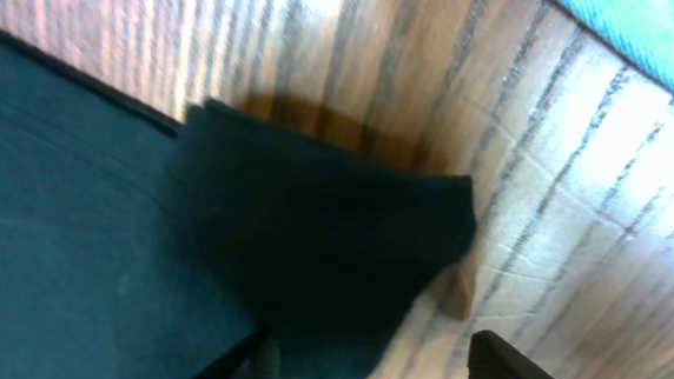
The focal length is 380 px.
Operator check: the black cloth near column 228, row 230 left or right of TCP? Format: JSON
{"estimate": "left"}
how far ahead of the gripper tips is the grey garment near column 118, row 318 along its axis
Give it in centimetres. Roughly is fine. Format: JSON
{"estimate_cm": 2}
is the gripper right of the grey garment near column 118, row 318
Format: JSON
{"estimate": true}
